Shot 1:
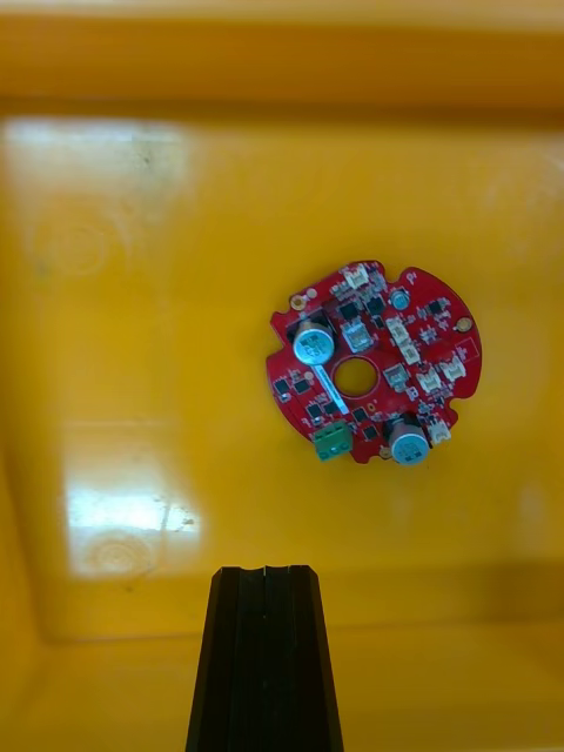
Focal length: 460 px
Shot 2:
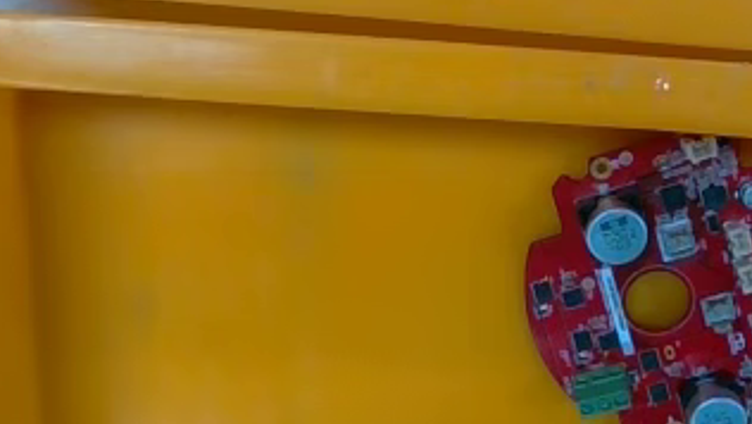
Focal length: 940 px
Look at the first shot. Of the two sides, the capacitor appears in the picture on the right.
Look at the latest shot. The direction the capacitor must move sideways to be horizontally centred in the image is left.
